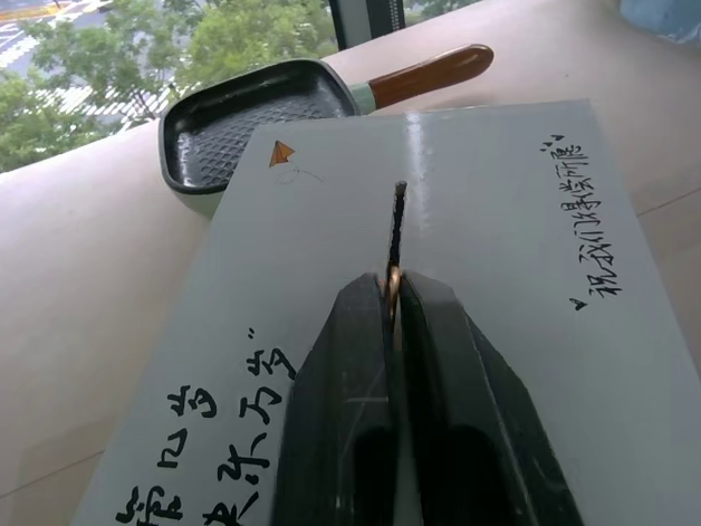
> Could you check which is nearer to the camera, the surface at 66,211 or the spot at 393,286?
The spot at 393,286 is the nearer one.
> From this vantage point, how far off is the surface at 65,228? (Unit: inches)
The camera is 17.1 inches from the surface at 65,228.
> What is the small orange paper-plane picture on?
It is on the white board with handwriting.
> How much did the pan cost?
Can't tell from the photo.
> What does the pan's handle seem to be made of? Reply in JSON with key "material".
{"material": "wood"}
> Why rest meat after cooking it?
Resting lets the juices settle, so less runs out when it is cut.
